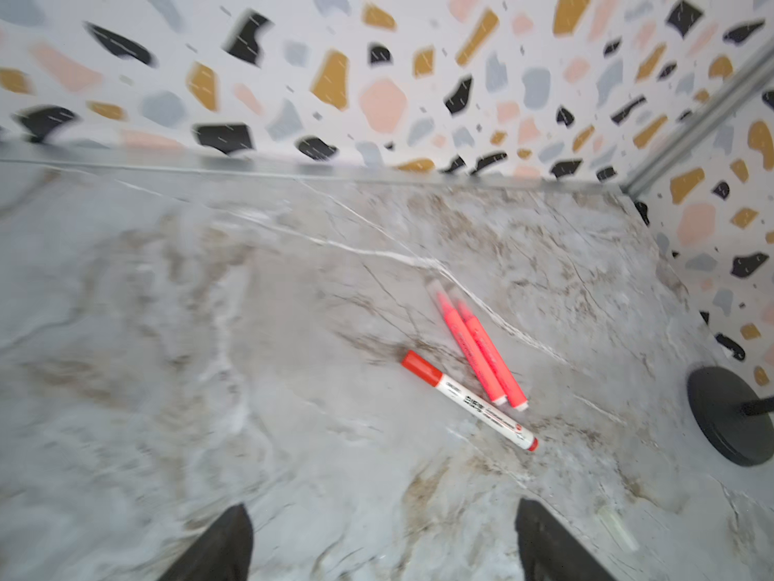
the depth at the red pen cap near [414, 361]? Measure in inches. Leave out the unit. 12.6
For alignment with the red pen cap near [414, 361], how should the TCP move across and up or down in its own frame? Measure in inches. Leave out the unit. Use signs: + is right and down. (1.0, 3.4)
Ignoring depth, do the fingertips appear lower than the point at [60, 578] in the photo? No.
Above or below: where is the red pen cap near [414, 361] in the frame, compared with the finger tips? Above.
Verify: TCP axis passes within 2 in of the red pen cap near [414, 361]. No.
